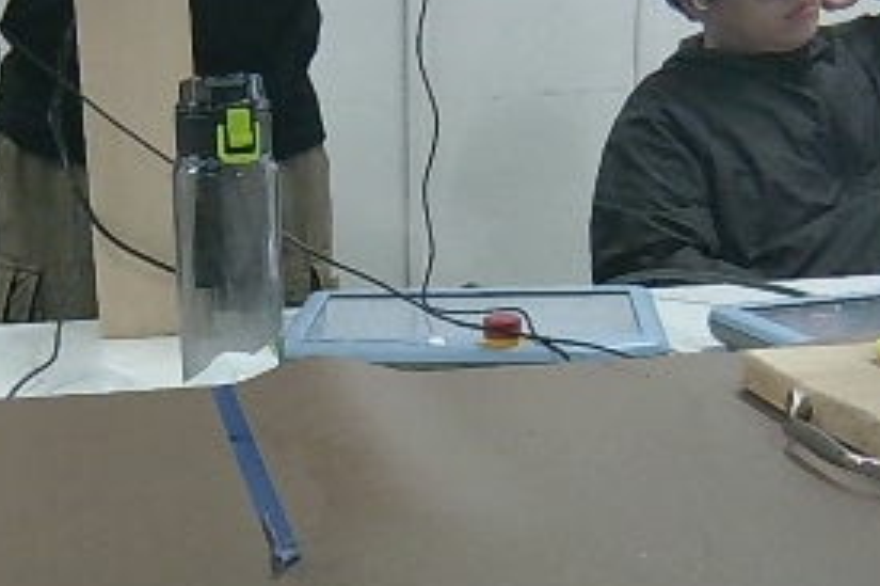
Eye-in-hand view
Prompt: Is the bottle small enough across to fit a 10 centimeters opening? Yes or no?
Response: yes

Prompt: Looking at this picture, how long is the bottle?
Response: 17.3 centimeters

